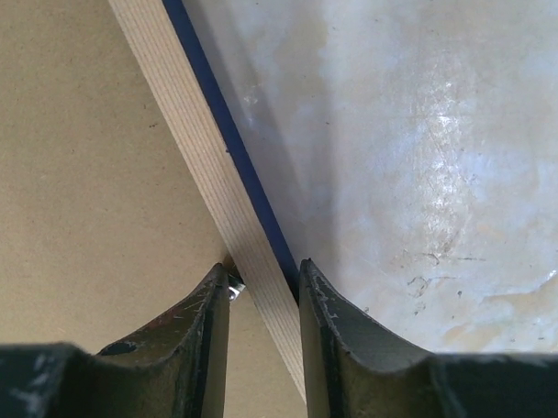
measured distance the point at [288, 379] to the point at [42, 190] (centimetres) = 13.0
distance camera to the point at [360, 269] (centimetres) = 15.2
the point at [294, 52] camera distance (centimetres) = 12.5
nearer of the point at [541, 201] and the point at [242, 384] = point at [541, 201]
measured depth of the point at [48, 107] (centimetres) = 14.1
